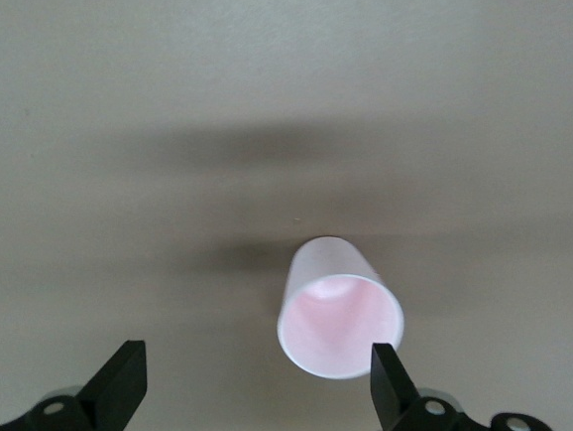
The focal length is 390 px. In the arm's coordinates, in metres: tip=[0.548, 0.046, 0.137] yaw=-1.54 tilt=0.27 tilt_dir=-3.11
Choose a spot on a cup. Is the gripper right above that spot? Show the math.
Cup: at (339, 310)
Going straight down, the gripper lands at: (270, 218)
Offset right in the image ≈ 0.054 m
Offset up in the image ≈ -0.073 m
Image right, in the arm's axes = (cos(yaw), sin(yaw)) = (cos(-1.54), sin(-1.54)) = (0.031, -1.000)
Image up, in the arm's axes = (-sin(yaw), cos(yaw)) = (1.000, 0.031)
Move = offset right × image right + offset up × image up = 0.054 × (0.031, -1.000) + (-0.073) × (1.000, 0.031) = (-0.071, -0.056) m
Target = tip + move = (0.548, 0.046) + (-0.071, -0.056) = (0.477, -0.010) m
Length of the move = √((-0.071)² + (-0.056)²) = 0.090 m
Lined up (within 0.02 m)? 0.090 ≥ 0.02, so no
